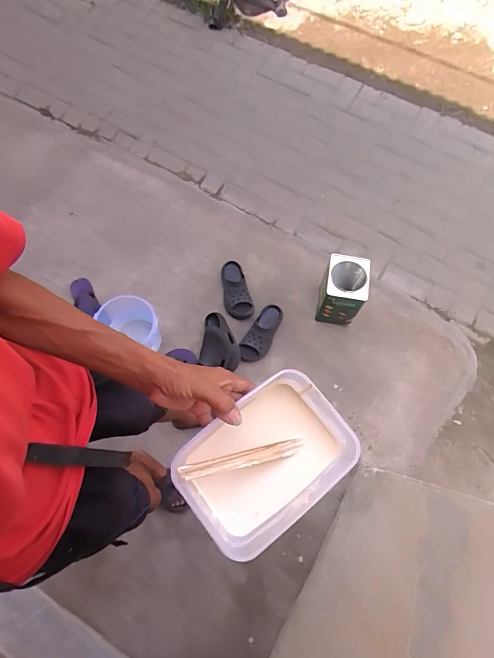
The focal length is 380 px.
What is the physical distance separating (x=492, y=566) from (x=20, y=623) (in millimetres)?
1191

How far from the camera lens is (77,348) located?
42.7 centimetres

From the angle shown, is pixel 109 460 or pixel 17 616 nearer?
pixel 109 460

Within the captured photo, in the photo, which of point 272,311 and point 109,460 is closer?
point 109,460

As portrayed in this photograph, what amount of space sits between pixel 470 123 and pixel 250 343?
1.687m

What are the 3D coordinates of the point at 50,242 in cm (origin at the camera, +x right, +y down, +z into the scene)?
(-88.8, -39.2, 170.7)

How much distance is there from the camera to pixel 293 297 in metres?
1.570

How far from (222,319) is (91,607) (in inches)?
40.95

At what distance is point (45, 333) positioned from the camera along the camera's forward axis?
1.358 feet

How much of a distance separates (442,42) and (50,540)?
292.0cm

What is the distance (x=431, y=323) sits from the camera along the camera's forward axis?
159.5 cm

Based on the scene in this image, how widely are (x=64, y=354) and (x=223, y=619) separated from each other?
120.0 centimetres

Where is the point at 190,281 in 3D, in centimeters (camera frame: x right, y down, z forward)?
(-24.0, -20.0, 159.4)

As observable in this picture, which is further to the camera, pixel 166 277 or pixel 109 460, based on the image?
pixel 166 277

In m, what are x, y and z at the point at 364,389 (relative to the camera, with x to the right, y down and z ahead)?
(0.450, 0.230, 1.442)

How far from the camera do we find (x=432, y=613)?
548 millimetres

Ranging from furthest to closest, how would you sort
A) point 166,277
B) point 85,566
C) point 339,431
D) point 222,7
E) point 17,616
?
point 222,7 > point 166,277 > point 85,566 > point 17,616 > point 339,431

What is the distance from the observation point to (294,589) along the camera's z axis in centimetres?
122.7

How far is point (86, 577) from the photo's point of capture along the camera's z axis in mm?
1235

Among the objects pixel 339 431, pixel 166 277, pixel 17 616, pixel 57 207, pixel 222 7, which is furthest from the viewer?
pixel 222 7

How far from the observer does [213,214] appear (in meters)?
1.736

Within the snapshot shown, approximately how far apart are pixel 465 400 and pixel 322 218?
989 mm

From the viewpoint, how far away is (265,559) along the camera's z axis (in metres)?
1.269
